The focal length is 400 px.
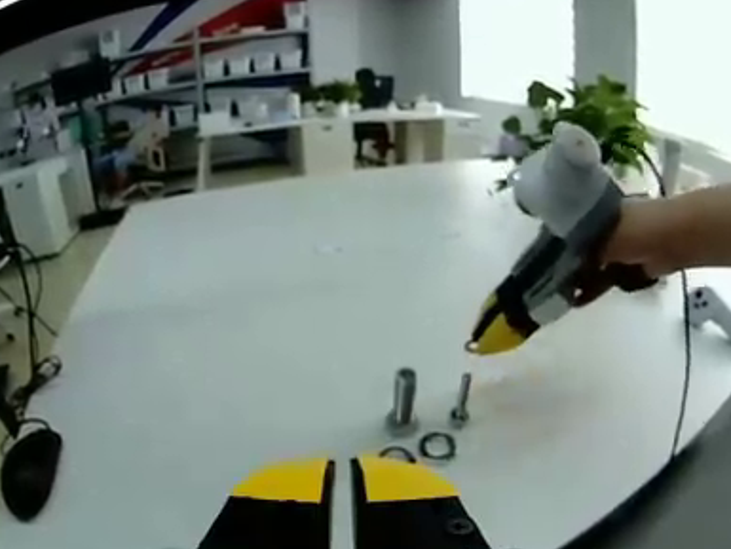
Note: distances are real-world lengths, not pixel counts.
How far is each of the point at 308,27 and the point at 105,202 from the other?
3684 millimetres

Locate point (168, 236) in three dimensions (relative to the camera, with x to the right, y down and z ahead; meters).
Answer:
(-0.443, -0.087, 0.826)

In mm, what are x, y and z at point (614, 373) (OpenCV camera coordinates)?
(300, 116, 405)

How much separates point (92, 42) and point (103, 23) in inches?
13.09

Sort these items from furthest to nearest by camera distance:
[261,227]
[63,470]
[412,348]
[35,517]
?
[261,227] > [412,348] > [63,470] > [35,517]

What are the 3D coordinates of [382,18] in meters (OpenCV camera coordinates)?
(0.326, -3.878, 5.208)

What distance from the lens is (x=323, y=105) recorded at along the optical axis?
345.8 cm

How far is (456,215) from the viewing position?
886mm

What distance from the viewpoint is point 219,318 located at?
0.532m

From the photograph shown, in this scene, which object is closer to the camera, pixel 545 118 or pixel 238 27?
pixel 545 118

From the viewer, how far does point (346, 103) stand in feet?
11.351

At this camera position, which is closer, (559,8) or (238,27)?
(559,8)

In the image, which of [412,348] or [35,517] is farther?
[412,348]

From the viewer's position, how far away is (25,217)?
2.538 meters

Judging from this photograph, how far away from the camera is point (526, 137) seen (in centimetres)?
95.1

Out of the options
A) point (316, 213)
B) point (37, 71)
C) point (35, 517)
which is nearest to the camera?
point (35, 517)

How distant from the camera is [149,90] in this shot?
465.6cm

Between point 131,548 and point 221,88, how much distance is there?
5802 mm

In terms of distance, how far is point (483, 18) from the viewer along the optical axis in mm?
3533

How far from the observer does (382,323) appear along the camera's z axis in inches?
20.35

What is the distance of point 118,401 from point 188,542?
0.676 feet

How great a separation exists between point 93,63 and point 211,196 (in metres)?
3.524

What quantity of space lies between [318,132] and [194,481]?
9.913 feet
